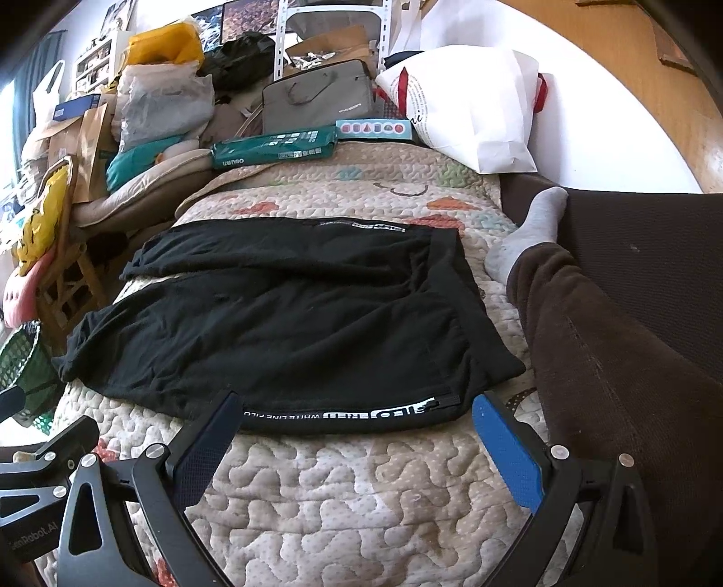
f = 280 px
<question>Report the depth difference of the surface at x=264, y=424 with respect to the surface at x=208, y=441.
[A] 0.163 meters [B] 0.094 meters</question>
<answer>B</answer>
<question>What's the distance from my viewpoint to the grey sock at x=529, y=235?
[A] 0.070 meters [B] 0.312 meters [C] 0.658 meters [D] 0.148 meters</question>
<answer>B</answer>
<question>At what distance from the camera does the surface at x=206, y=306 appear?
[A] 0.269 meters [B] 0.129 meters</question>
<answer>A</answer>
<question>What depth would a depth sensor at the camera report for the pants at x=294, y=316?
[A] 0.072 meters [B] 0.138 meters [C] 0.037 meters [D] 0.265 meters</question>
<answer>D</answer>
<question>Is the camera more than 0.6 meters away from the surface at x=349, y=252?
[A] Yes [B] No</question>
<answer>B</answer>
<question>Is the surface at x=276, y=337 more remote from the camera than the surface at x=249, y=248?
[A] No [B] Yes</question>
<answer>A</answer>
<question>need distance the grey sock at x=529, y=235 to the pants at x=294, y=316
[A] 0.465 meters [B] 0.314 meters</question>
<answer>B</answer>
